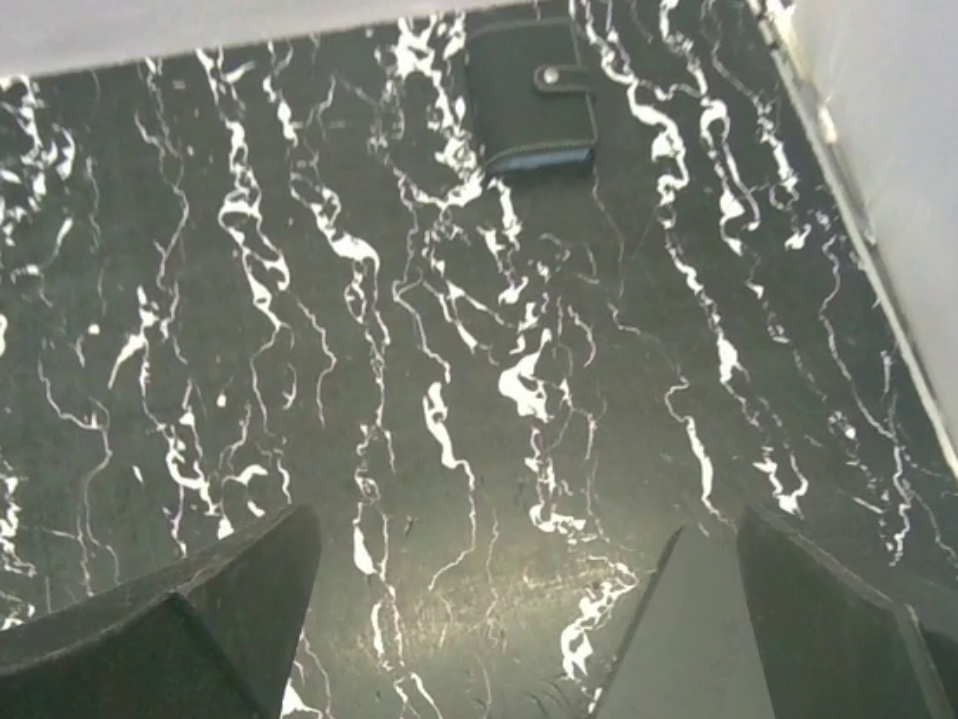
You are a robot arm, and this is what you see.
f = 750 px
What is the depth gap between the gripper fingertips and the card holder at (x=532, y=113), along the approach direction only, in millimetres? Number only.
383
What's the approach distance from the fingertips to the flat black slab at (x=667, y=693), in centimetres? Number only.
5.4
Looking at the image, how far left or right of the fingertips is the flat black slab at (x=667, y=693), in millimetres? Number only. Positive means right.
68
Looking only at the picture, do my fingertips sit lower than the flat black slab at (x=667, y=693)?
no
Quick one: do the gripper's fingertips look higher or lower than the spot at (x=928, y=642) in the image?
higher
